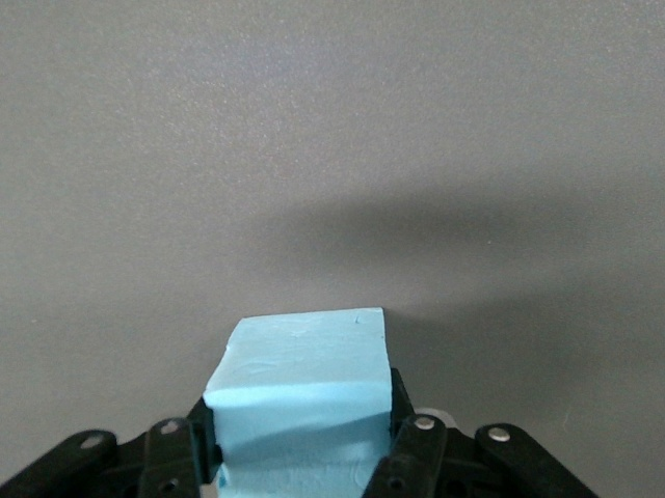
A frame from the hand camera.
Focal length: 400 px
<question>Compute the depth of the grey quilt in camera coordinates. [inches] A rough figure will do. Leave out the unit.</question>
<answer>grey quilt not visible</answer>
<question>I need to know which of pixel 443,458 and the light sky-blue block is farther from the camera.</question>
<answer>light sky-blue block</answer>
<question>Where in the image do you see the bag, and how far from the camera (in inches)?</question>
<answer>not in the image</answer>
